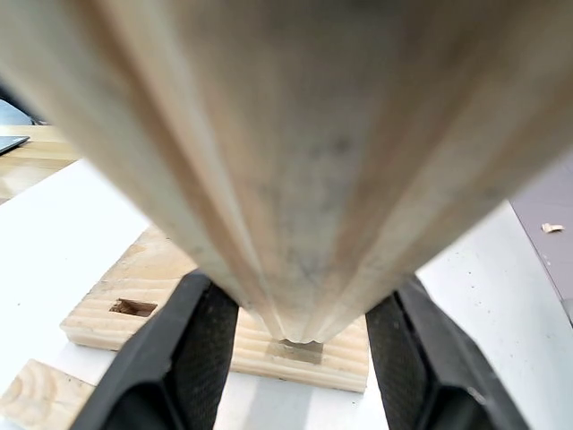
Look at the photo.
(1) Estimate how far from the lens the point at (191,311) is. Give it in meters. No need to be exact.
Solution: 0.06
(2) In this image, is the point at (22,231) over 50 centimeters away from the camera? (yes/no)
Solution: no
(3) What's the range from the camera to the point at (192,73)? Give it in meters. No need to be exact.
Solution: 0.04
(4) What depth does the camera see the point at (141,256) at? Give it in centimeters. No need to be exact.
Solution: 22
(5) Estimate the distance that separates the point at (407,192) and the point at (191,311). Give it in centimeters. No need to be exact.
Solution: 5
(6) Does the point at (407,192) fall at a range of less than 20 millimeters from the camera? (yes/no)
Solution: no
